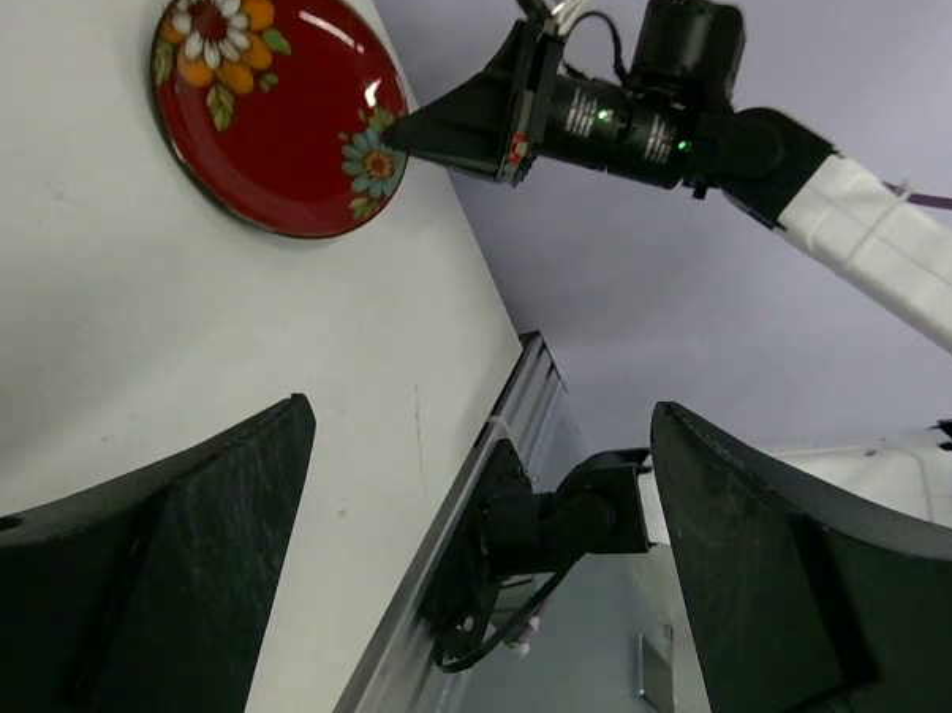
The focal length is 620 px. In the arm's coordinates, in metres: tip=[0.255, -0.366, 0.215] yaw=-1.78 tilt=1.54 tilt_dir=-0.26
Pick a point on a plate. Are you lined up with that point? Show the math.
Plate: at (271, 97)
Where the gripper would land if lowered vertically: (19, 530)
Error right in the picture ≈ 0.008 m
Error up in the picture ≈ 0.264 m
Picture right, in the arm's axes = (cos(yaw), sin(yaw)) = (cos(-1.78), sin(-1.78)) = (-0.208, -0.978)
Picture up, in the arm's axes = (-sin(yaw), cos(yaw)) = (0.978, -0.208)
Move = error right * picture right + error up * picture up = 0.008 * (-0.208, -0.978) + 0.264 * (0.978, -0.208) = (0.257, -0.063) m
Goal = tip + move = (0.255, -0.366) + (0.257, -0.063) = (0.512, -0.429) m
Length of the move = sqrt(0.257^2 + (-0.063)^2) = 0.265 m
Lined up (within 0.02 m)? 0.265 >= 0.02, so no
